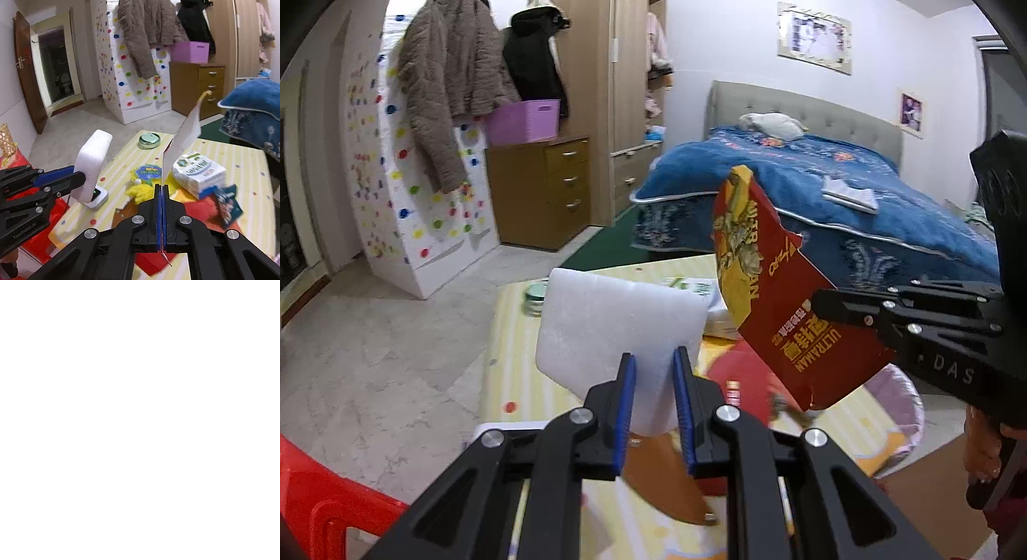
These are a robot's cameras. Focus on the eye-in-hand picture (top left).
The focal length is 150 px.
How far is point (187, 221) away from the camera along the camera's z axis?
7.1 cm

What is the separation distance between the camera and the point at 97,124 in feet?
5.888

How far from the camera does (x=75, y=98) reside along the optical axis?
3386 millimetres

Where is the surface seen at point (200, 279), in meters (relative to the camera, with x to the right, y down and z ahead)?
(0.020, 0.050, 0.034)

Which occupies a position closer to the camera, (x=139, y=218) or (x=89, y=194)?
(x=139, y=218)

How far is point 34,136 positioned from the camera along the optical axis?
187.7 centimetres

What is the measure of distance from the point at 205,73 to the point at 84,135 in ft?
4.598

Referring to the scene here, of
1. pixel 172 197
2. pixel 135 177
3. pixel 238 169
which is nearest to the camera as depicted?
pixel 172 197

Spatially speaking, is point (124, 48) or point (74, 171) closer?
point (74, 171)

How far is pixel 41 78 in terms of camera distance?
3003mm

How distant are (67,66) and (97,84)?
4.924ft

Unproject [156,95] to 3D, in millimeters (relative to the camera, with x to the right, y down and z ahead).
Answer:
(175, -494, 1625)

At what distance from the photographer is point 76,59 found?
248.9 centimetres

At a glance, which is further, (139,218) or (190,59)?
(190,59)

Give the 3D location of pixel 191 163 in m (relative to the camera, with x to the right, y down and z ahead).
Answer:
(0.105, 0.048, 0.292)

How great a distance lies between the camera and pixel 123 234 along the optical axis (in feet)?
0.210

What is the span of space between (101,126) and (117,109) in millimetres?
283

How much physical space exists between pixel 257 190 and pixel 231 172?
0.295 ft

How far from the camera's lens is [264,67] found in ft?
5.037

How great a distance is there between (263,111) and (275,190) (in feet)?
1.125

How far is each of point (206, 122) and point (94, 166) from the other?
1.470m

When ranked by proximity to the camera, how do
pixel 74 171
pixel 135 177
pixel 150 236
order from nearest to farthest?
pixel 150 236 → pixel 74 171 → pixel 135 177

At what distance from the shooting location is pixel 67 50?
2935 millimetres
